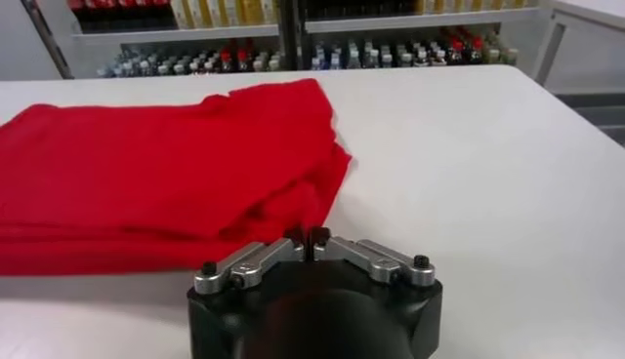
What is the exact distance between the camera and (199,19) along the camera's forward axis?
127.8 centimetres

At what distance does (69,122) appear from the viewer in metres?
0.44

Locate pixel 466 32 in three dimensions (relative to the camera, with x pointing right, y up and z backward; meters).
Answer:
(0.654, 0.645, -1.381)

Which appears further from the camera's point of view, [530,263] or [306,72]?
[306,72]

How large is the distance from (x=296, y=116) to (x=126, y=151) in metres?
0.21

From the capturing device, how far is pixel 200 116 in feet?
1.46

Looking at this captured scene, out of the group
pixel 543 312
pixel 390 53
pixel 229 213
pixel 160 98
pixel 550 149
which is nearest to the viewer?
pixel 543 312

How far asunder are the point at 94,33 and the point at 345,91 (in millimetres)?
1318

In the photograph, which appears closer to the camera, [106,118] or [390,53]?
[106,118]

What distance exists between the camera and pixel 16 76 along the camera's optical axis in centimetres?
202.6

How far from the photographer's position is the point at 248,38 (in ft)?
4.86

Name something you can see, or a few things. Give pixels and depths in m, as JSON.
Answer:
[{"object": "shirt", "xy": [156, 175], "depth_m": 0.344}]

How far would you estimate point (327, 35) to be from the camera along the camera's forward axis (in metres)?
1.47

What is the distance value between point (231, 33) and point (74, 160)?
3.500 feet

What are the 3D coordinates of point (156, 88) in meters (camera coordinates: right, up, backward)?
(-0.282, 0.164, -0.563)

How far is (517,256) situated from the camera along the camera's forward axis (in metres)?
0.25

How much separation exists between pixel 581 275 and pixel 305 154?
0.856ft

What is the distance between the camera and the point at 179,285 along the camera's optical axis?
250 millimetres
